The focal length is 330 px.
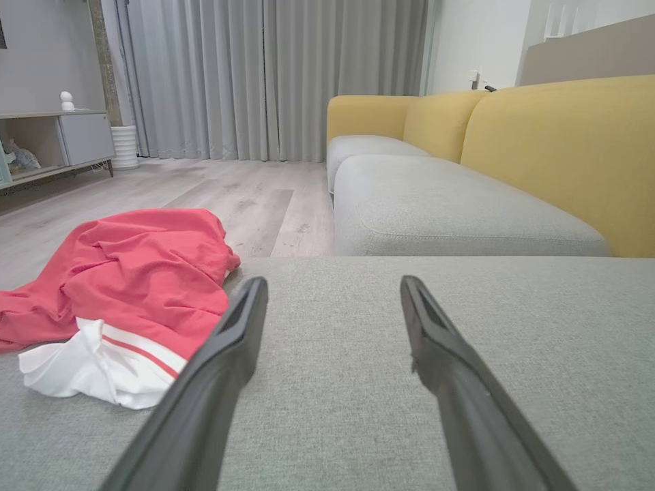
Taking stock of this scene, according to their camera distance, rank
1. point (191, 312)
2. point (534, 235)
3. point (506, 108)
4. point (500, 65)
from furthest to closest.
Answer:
point (500, 65) > point (506, 108) > point (534, 235) > point (191, 312)

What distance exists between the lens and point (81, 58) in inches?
109.22

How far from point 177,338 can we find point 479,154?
1514 millimetres

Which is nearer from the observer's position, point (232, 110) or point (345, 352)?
point (345, 352)

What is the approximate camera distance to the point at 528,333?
0.928 ft

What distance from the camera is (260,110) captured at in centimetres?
355.9

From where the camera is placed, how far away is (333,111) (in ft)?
9.785

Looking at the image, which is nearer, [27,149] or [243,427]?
[243,427]

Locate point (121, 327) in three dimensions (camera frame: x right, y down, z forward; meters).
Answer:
(-0.159, 0.063, 0.253)

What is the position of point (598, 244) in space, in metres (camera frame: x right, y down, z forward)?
(0.582, -0.003, 0.693)

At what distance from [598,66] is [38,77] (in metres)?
3.298

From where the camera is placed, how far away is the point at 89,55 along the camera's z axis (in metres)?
2.853

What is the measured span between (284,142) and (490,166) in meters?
2.706

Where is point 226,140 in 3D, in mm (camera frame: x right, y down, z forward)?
(-1088, -1133, 3659)

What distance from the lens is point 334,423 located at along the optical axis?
0.203m

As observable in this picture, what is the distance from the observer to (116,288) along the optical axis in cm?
27.2

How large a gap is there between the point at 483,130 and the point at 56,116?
2495 mm

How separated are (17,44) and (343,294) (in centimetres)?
307.3

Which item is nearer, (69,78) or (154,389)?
(154,389)

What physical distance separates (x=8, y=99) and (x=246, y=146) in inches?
77.46

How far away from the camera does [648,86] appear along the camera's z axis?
0.710 metres

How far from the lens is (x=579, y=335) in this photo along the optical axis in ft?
0.920

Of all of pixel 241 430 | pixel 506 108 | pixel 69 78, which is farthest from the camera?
pixel 69 78
